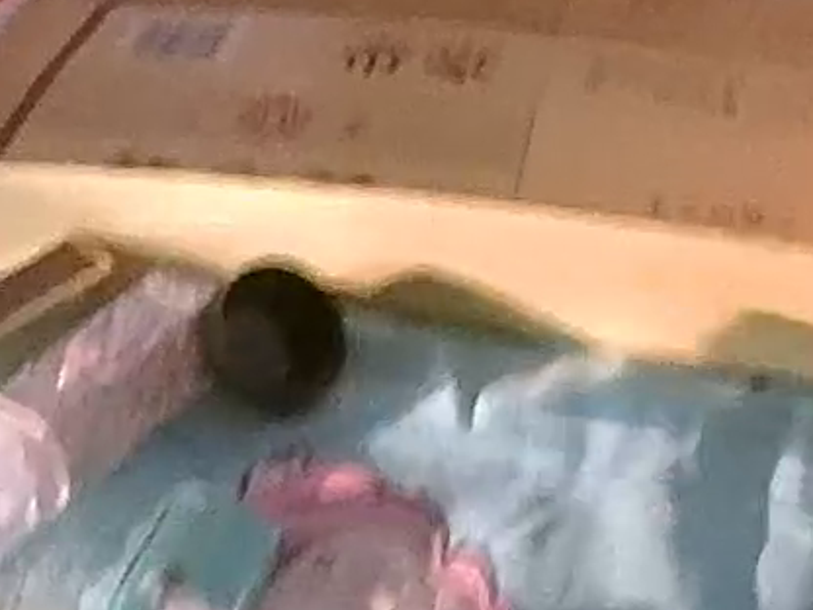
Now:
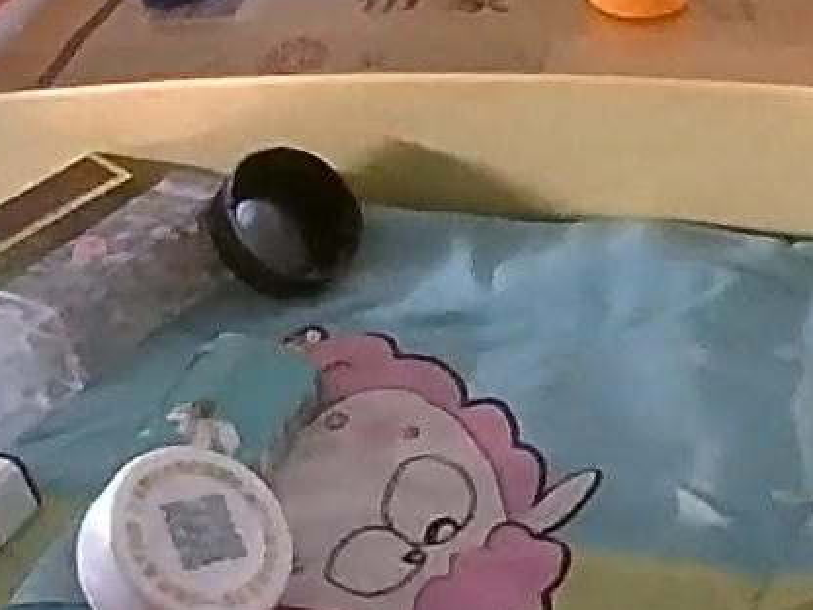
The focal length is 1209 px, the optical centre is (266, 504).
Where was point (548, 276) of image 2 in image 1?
[529, 414]
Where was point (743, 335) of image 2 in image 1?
[714, 493]
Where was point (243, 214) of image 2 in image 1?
[231, 328]
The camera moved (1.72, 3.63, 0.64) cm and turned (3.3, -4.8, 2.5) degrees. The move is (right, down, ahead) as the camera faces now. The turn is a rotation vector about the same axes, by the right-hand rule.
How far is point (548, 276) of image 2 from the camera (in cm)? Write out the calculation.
In image 1: (529, 414)
Lens distortion: too large to triangulate
Estimated depth ≈ 22.6 cm
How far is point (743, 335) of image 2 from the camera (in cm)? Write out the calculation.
In image 1: (714, 493)
Lens distortion: too large to triangulate
Estimated depth ≈ 20.5 cm
